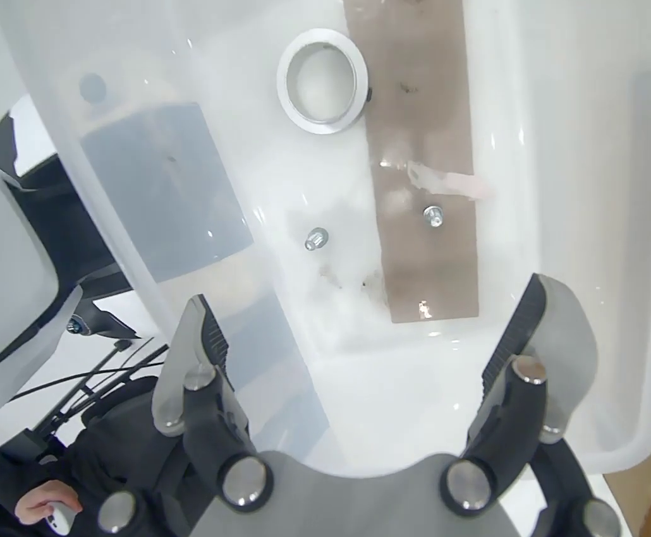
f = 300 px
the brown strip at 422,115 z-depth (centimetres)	17
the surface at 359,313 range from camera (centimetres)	22
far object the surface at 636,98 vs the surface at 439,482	surface at 636,98
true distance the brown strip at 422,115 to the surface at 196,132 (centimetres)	13
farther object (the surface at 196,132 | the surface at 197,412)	surface at 196,132
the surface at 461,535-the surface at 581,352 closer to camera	surface at 461,535
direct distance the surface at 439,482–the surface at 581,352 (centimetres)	5
